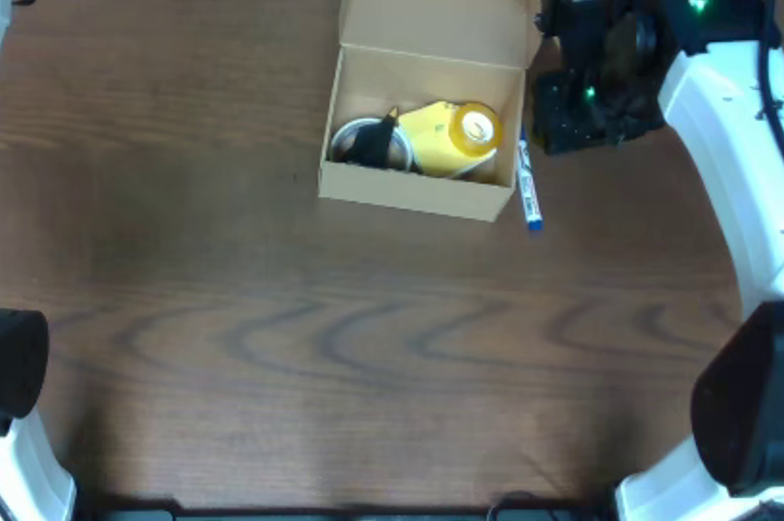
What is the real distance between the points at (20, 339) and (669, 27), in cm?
43.2
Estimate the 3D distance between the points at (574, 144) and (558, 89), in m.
0.048
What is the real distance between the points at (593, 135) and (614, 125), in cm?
2.7
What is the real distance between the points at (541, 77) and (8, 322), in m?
0.470
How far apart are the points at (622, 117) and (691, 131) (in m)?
0.141
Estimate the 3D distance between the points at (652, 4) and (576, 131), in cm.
17.2
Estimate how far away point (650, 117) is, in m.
0.734
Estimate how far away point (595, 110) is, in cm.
69.4
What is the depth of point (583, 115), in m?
0.713
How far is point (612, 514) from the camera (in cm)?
69.3
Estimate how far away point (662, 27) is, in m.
0.554
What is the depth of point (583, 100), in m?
0.702
